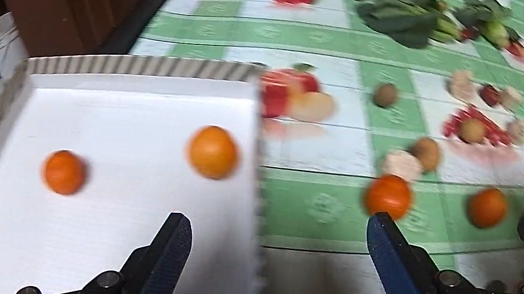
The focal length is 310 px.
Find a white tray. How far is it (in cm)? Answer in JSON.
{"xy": [128, 114], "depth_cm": 22.7}
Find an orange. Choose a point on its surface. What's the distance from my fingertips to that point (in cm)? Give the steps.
Where the fingertips would meet: pixel (278, 216), depth: about 13.1 cm
Orange: pixel (211, 148), depth: about 19.0 cm
Forward = object depth - fingertip depth = 19.0 - 13.1 = 5.9 cm
Right of the fingertips: about -4.2 cm
Down from the fingertips: about -2.7 cm
Distance = sqrt(forward^2 + right^2 + down^2) = sqrt(5.9^2 + (-4.2)^2 + (-2.7)^2) = 7.7 cm
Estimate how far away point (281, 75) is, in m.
0.28
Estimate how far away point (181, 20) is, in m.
0.34
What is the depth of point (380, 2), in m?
0.35
